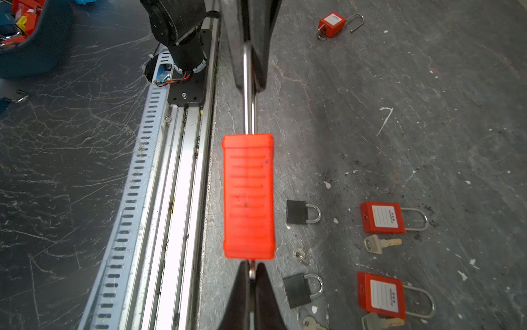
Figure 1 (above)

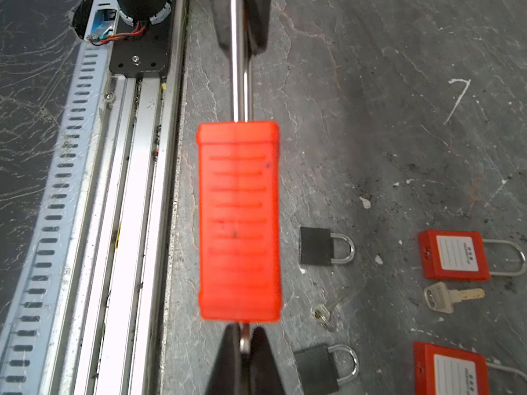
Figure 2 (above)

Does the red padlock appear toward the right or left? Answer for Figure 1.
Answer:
Right.
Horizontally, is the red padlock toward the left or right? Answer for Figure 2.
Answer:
Right.
